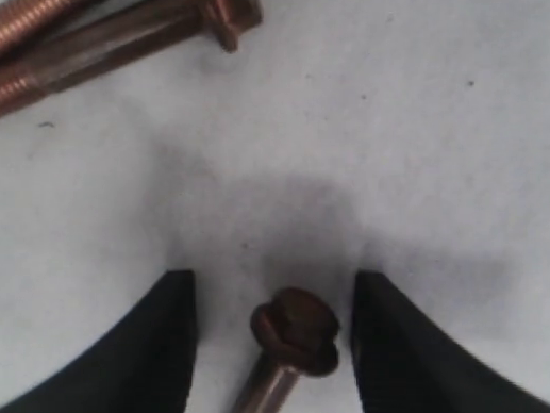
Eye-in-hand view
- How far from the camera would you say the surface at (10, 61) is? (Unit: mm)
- About 98mm.
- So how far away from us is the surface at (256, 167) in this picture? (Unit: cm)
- About 11.2cm.
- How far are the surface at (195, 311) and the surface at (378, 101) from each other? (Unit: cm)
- About 6.0cm.
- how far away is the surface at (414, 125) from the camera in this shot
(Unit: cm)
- About 11.0cm.
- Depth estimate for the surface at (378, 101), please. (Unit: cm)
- About 10.9cm.
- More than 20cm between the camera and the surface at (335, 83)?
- No.
